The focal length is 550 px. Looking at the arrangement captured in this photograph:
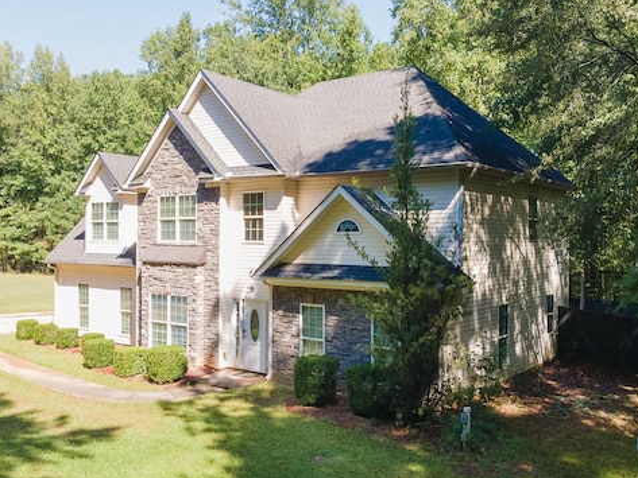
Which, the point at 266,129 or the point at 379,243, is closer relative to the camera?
the point at 379,243

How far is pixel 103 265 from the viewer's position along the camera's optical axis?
2093cm

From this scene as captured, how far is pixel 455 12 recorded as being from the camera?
28.5 metres

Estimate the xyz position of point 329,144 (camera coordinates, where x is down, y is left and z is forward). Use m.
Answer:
(-2.87, -0.32, 16.71)

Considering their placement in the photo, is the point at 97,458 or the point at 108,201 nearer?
the point at 97,458

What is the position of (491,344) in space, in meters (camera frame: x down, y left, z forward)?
(2.89, -4.74, 15.26)

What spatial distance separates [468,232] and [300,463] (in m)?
7.49

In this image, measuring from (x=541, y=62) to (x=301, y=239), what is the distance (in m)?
7.16

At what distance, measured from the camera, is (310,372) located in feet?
42.5

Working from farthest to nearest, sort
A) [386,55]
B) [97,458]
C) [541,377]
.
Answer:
1. [386,55]
2. [541,377]
3. [97,458]

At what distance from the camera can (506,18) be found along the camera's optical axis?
42.0 feet

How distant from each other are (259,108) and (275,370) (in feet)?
27.5

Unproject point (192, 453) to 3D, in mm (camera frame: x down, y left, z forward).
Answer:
(3919, 2319, 9954)

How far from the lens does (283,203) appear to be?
16.0m

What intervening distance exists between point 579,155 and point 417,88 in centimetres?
553

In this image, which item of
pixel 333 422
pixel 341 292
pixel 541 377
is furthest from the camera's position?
pixel 541 377

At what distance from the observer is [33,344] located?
20.5 meters

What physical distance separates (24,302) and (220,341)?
2276 cm

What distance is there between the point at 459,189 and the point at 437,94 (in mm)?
4661

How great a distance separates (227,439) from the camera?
1077cm

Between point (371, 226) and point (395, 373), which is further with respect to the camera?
point (371, 226)

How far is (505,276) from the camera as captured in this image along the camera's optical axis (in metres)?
16.0

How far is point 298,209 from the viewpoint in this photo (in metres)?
16.5
